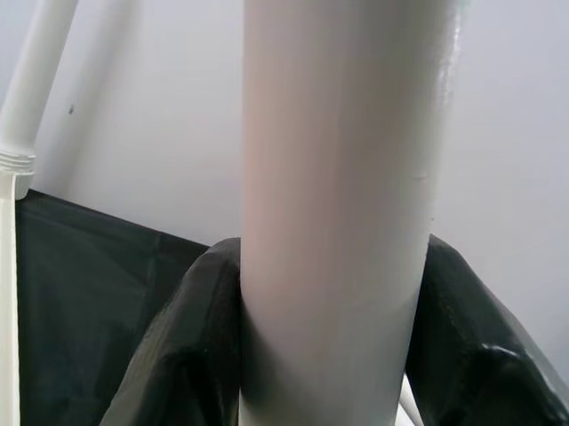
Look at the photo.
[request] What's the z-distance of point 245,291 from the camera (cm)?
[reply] 6.7 cm
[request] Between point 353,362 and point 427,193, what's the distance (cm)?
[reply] 3.2 cm
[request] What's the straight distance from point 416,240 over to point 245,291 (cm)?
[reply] 3.2 cm
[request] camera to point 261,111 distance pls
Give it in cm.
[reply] 6.0 cm
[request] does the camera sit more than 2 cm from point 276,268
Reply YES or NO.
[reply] YES
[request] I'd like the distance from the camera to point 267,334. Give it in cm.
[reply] 6.5 cm
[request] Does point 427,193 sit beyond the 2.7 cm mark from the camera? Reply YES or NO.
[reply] YES
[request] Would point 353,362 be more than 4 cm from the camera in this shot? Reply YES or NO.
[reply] YES
